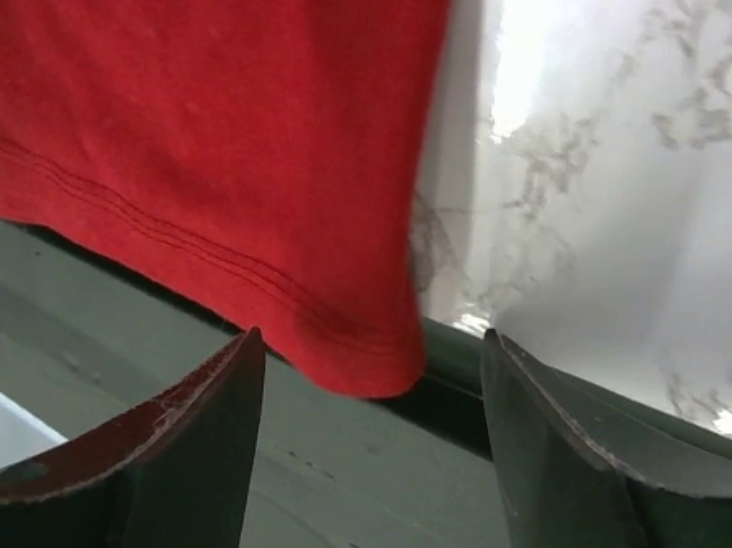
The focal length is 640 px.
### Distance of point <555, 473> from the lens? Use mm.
approximately 90 mm

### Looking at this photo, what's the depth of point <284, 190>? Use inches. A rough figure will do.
approximately 6 in

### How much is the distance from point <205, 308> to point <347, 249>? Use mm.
approximately 77 mm

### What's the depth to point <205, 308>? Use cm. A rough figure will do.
approximately 21 cm

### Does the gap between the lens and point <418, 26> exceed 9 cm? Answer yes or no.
yes

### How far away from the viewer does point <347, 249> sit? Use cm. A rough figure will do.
approximately 15 cm

